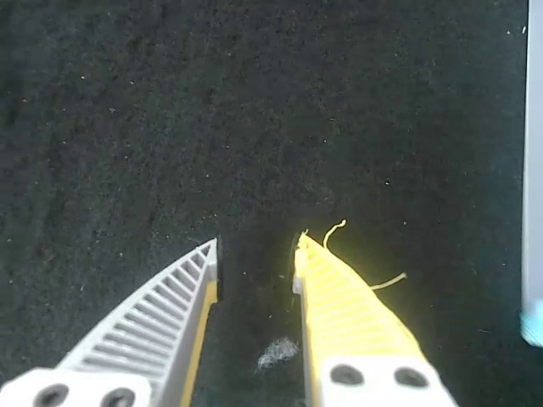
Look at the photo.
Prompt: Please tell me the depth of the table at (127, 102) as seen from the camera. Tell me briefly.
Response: The table at (127, 102) sits about 165 mm away.

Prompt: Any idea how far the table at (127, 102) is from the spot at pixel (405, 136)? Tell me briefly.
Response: 121 mm

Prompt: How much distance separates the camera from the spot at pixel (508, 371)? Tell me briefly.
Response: It's 159 mm away.

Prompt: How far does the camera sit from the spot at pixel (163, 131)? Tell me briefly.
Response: Somewhere near 164 mm.

